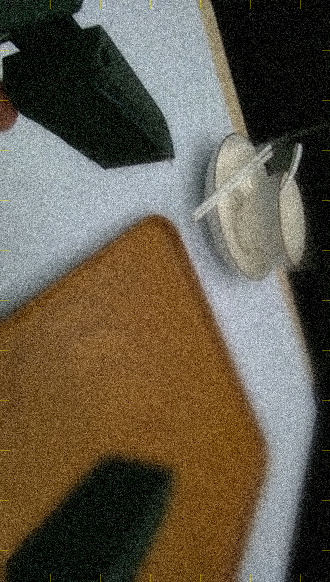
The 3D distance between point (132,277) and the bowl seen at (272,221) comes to 179 mm.
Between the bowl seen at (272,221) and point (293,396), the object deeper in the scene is point (293,396).
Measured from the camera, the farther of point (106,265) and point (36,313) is point (106,265).
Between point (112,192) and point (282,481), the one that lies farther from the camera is point (282,481).
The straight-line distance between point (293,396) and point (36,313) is 511 mm.
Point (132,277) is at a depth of 247 mm.
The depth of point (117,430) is 222 mm.
